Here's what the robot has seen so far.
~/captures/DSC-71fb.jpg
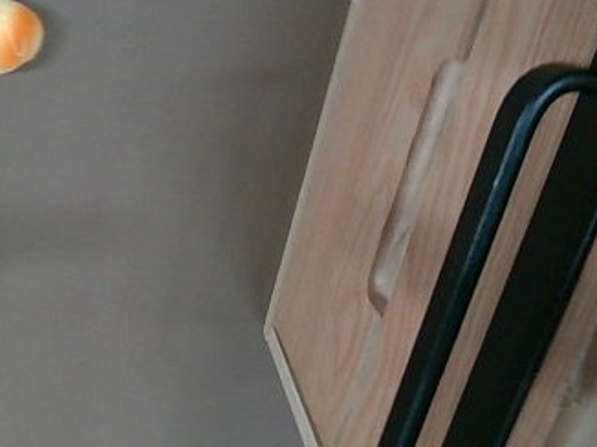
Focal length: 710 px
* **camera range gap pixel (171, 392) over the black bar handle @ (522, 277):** 0.279 meters
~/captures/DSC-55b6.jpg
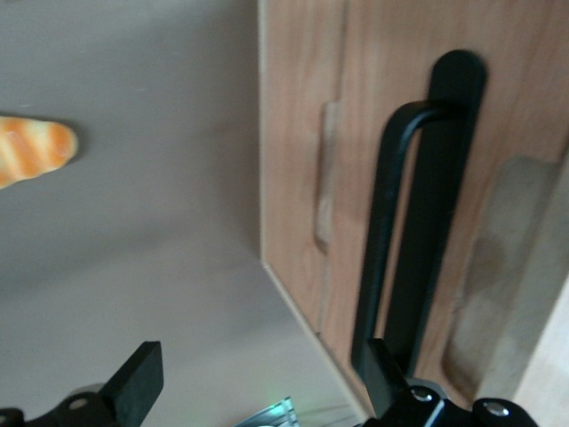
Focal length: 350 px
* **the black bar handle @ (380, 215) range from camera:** 0.162 meters
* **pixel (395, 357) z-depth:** 0.216 meters
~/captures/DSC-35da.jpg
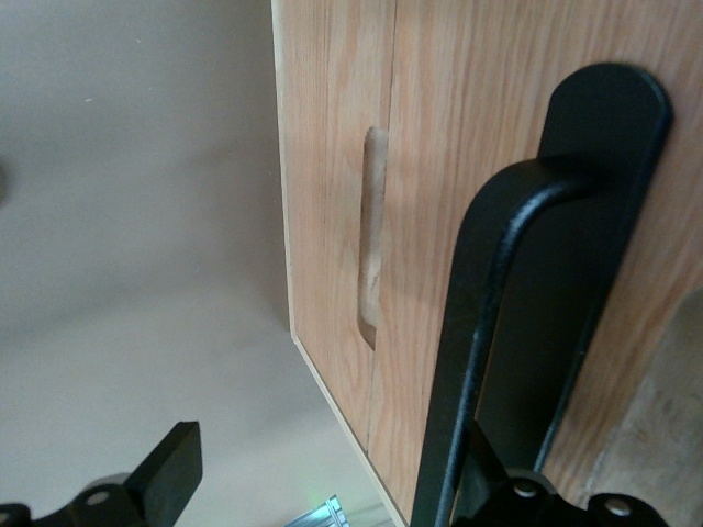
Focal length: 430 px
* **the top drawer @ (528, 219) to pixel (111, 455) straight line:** 0.438 meters
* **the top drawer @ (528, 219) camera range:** 0.097 meters
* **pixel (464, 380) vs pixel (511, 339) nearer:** pixel (464, 380)
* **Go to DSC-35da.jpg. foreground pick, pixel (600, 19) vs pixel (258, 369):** pixel (600, 19)
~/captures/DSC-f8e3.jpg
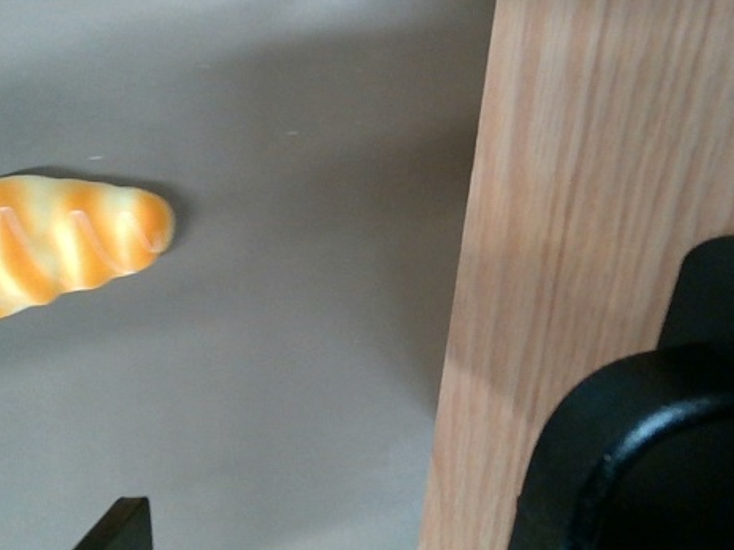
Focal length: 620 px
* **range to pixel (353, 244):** 0.365 meters
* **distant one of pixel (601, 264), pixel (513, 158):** pixel (513, 158)
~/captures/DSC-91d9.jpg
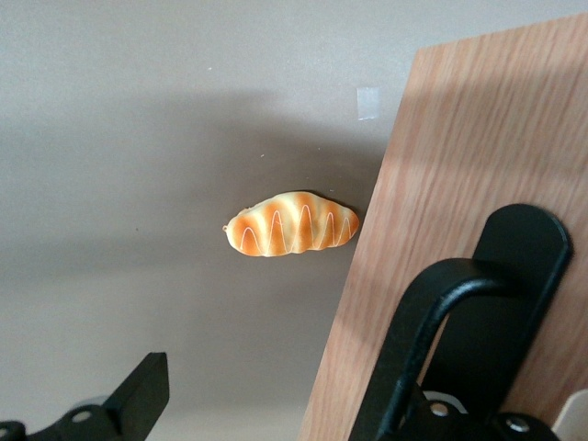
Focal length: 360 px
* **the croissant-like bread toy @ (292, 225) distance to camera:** 0.335 meters
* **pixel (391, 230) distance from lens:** 0.173 meters
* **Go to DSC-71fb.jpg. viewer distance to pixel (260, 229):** 0.501 meters
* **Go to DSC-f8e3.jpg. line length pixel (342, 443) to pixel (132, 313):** 0.172 meters
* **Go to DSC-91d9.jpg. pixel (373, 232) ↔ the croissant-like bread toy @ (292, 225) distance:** 0.155 meters
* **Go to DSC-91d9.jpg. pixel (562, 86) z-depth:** 0.109 meters
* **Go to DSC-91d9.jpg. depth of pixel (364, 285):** 0.188 meters
